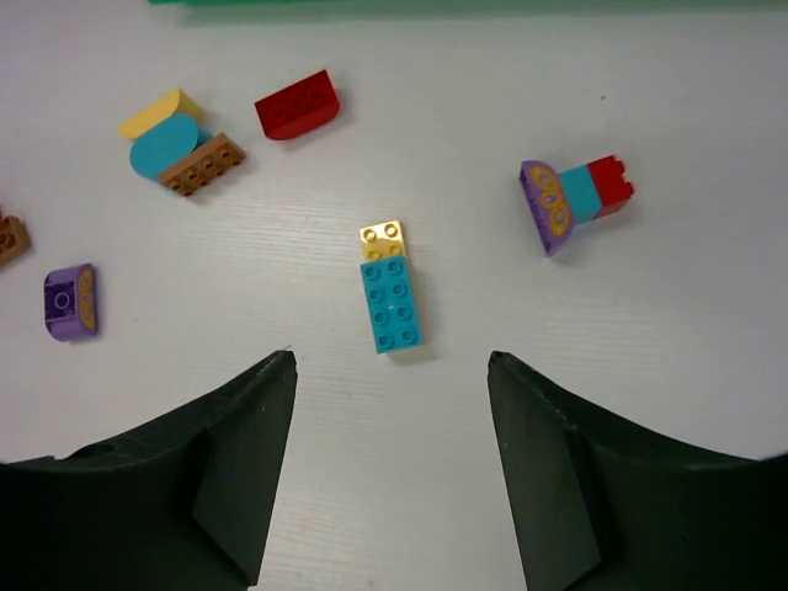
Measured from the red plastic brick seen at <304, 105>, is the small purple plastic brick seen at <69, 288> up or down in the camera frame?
down
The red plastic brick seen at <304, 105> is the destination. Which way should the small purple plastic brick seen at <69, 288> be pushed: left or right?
right
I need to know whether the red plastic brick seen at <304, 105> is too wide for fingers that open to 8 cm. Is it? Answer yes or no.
no
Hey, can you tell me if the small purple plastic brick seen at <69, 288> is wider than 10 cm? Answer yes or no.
no
